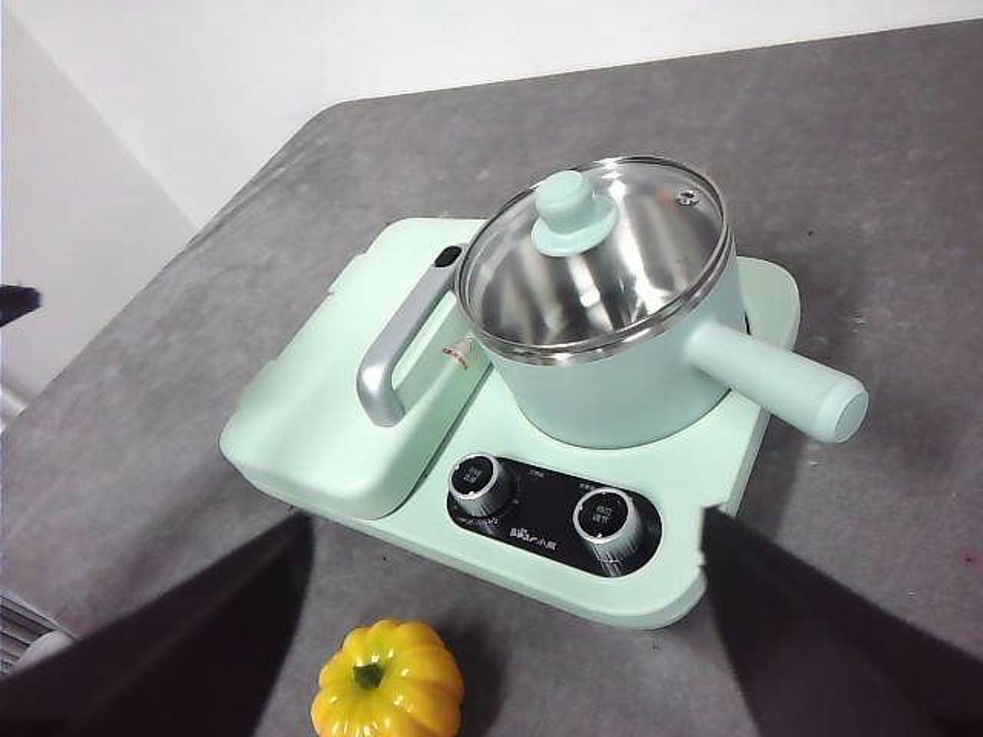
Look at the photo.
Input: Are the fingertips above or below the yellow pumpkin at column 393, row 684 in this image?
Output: above
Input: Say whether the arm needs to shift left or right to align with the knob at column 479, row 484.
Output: left
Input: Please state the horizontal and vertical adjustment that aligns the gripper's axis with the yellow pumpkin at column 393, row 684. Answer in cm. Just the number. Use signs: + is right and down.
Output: -5.8, 21.5
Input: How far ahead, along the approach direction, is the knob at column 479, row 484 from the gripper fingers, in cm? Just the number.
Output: 24.4
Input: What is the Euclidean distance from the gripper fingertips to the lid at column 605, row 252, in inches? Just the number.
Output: 10.4
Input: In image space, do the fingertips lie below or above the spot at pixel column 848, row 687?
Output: above
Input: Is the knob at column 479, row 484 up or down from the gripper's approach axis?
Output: down
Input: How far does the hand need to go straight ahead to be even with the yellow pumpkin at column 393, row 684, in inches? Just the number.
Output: 6.9
